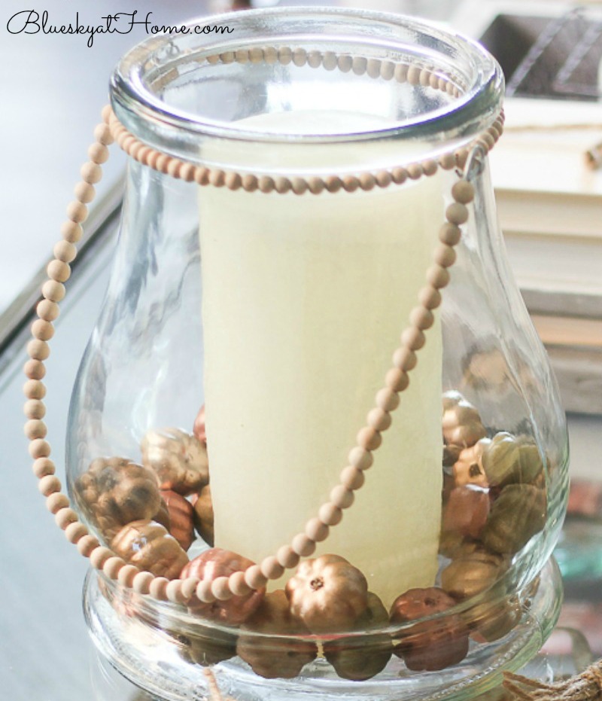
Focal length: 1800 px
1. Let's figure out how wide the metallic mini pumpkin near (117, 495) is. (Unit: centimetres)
2.8cm
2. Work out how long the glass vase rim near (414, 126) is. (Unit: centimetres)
12.0cm
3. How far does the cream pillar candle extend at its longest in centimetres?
15.3cm
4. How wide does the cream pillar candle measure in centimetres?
7.2cm
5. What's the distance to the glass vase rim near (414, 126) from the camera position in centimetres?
52.2cm
